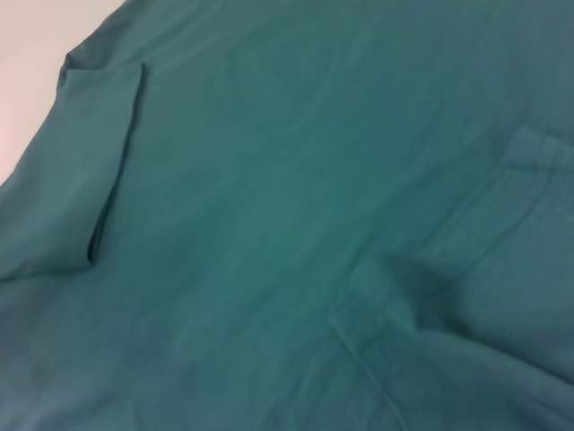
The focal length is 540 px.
Depth estimate for the surface at (175, 256), please. Measure in cm. 33.2
Tell me the distance from the camera to the surface at (278, 272). Measure in cm. 28.9
I need to know: is the surface at (422, 233) nearer the camera than the surface at (214, 293) is? yes
How far is the surface at (526, 414) from me, looking through this camera, in cm? 20.1
